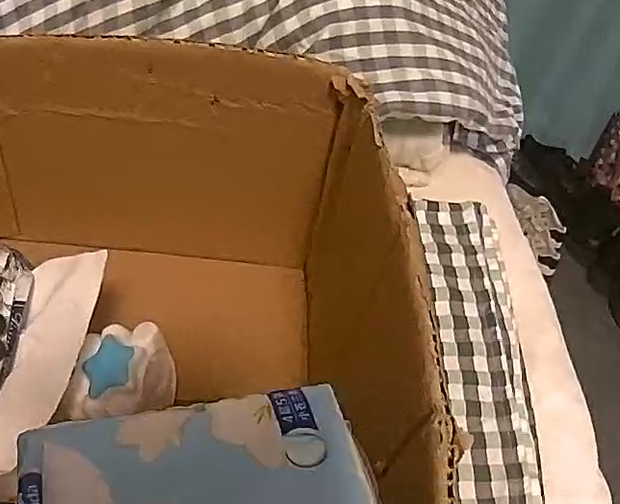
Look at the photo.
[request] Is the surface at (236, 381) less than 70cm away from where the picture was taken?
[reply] yes
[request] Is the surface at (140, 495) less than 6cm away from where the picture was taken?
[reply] no
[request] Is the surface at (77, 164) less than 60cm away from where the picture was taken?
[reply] yes
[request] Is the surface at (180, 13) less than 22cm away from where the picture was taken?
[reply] no
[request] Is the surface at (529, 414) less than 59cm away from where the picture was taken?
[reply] yes
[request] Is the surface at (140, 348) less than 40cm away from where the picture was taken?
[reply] yes
